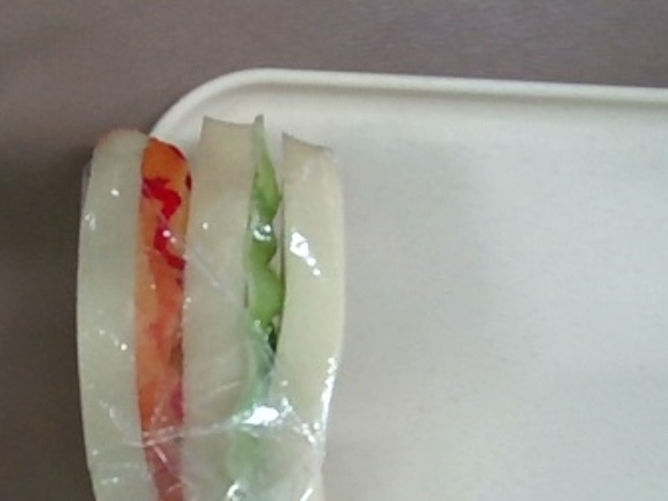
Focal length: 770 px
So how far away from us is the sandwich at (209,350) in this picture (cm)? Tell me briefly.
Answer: Roughly 12.1 cm.
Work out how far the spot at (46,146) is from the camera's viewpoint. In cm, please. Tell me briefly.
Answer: 19.7 cm from the camera.
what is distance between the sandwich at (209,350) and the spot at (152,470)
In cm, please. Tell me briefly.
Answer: Around 2.1 cm, point to point.
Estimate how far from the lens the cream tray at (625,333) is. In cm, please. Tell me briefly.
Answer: The cream tray at (625,333) sits about 22.2 cm away.
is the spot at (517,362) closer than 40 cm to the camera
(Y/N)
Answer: Y.
